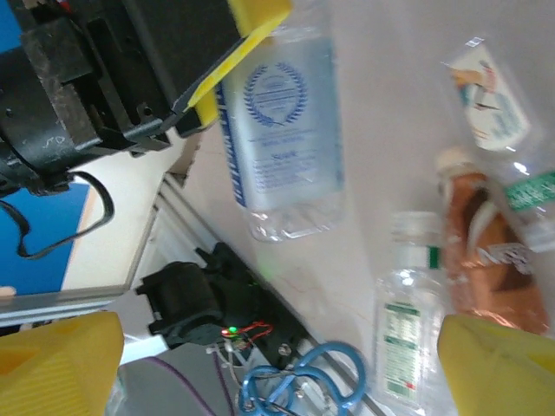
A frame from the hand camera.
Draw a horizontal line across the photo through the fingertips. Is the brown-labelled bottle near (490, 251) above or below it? Above
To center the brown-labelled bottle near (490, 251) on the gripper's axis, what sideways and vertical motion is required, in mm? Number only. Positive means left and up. (-149, -63)
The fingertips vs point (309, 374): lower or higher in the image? Higher
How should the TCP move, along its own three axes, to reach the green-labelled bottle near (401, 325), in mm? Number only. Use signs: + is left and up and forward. (-98, -132, 131)
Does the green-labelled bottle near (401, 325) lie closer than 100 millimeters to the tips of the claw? No
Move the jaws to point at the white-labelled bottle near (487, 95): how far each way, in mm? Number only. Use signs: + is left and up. (-147, 36)
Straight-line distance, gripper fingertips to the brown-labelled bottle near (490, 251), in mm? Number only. 209
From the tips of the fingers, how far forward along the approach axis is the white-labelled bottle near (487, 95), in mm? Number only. 182
